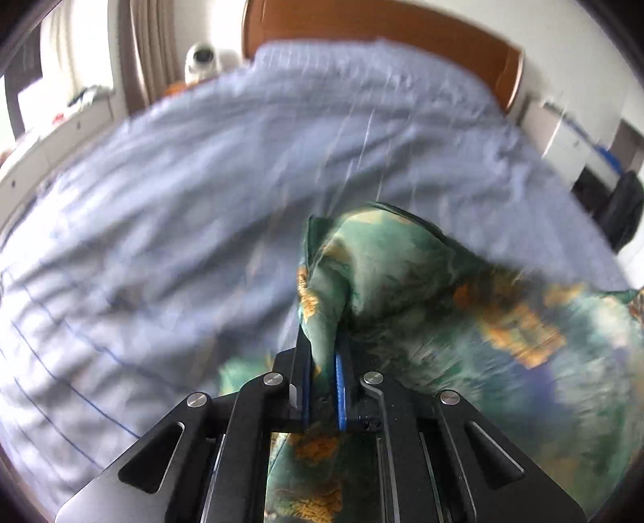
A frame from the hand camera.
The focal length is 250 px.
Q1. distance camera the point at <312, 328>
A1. 97 mm

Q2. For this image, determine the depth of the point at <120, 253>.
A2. 177 mm

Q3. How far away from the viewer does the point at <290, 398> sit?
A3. 70 mm

